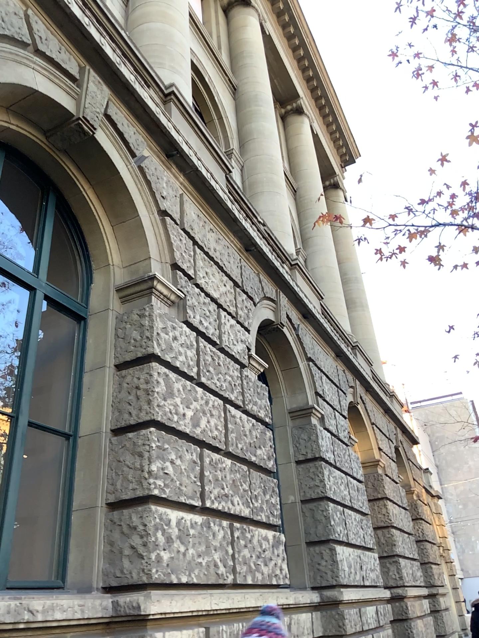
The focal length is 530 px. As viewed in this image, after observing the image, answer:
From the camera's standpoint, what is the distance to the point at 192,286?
193 inches

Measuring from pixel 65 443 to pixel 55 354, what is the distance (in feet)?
2.90

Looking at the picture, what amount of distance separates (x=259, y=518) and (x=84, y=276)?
2673 millimetres

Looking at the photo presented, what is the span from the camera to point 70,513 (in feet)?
11.8

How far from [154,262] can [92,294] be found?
1.92 feet

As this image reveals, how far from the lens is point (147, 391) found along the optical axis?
387 centimetres

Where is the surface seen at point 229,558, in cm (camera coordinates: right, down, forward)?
(-7, 189, 408)

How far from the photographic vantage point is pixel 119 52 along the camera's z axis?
4.49 m

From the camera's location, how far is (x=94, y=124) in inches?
164

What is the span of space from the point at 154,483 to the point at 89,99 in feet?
9.58

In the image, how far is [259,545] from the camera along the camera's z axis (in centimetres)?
464

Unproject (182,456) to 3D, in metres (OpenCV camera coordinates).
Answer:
(-0.42, 1.07, 3.93)

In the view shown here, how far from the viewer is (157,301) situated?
434 cm

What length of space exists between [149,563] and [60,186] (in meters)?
2.97

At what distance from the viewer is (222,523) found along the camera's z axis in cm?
415

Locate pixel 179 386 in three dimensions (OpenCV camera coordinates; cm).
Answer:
(-47, 59, 421)

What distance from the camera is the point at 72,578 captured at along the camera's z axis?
11.1 ft

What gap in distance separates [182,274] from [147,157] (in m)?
1.11
